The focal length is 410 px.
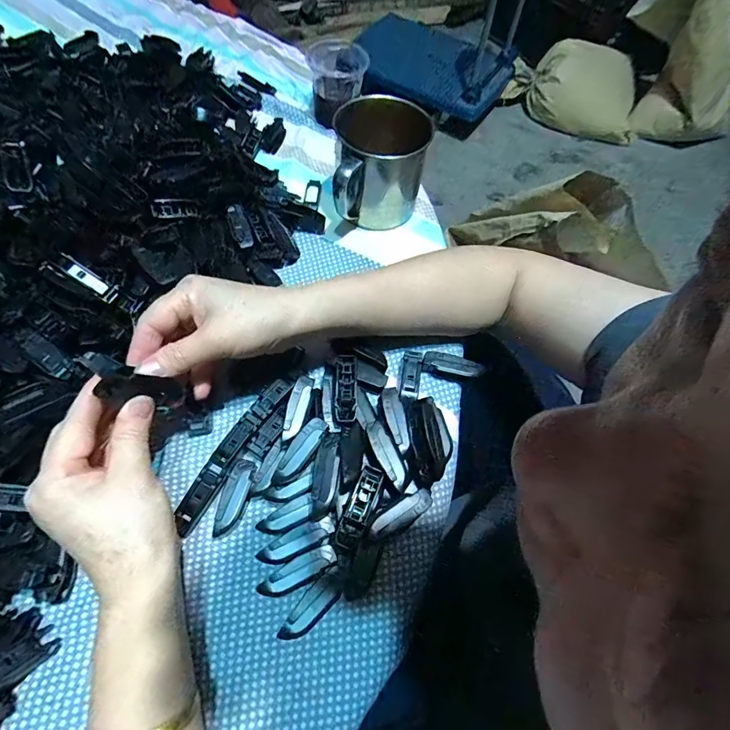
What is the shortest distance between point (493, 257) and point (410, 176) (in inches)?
5.46

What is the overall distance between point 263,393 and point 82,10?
2.277 feet

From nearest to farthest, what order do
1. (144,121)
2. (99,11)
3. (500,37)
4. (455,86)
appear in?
(144,121) → (99,11) → (455,86) → (500,37)

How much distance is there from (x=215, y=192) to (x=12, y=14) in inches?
20.65

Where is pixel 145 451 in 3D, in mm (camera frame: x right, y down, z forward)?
(-129, 51, 238)

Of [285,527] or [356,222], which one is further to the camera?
[356,222]

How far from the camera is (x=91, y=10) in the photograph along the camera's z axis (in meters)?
0.601

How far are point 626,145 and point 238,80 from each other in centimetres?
197.3

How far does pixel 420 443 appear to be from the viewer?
0.984 ft

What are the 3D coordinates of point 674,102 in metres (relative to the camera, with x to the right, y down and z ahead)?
(1.261, -1.069, 1.653)

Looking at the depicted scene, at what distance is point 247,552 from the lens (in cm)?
28.9

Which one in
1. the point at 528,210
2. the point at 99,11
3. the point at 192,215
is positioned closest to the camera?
the point at 192,215

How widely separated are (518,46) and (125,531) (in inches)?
113.11

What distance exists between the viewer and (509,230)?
910 mm

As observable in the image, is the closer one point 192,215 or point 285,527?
point 285,527

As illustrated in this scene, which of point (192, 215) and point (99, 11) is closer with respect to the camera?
point (192, 215)

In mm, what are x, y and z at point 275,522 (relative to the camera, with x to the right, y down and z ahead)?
(-63, 111, 286)

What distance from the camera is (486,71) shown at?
1.719 meters

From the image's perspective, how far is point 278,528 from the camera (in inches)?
11.18

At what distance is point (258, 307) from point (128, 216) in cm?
17.4

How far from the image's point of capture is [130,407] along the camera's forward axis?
0.241m

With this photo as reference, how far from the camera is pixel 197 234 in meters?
0.369

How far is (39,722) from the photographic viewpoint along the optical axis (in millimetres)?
241
